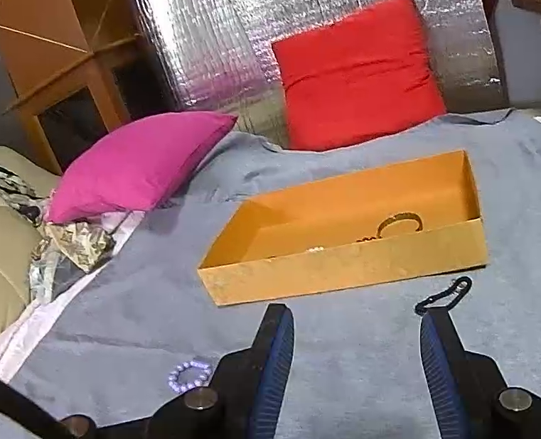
The spot at (397, 342) — depth? Give it in centimetres. Format: JSON

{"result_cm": 40.9}

Measure how far the spot at (529, 117) and the spot at (158, 100) are from each other. Give it in centimetres. Format: JSON

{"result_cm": 112.2}

is the camera less than 30cm away from the spot at (284, 228)
Format: JSON

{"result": false}

Next: depth of the spot at (537, 106) minus depth of the spot at (87, 410). Give it in centimetres. Format: JSON

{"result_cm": 58.2}

What's the z-distance of the spot at (158, 100) from the camera? Give it in centimetres. Format: JSON

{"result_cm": 139.4}

Which is at a greater distance from the camera, the spot at (109, 92) or the spot at (529, 117)? Format: JSON

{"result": "spot at (109, 92)"}

